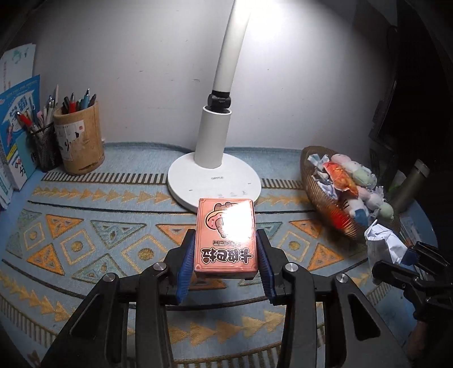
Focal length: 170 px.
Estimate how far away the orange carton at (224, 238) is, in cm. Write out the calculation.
Actual span ~ 3.9 cm
Edge pixels: (195, 238), (255, 238)
Span in the image = 255 - 195 = 60 px
Depth = focal length * actual span / span in the image = 170 * 3.9 / 60 = 11.1 cm
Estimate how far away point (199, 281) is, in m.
0.174
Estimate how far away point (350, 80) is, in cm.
28.3
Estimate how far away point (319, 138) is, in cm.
39.4
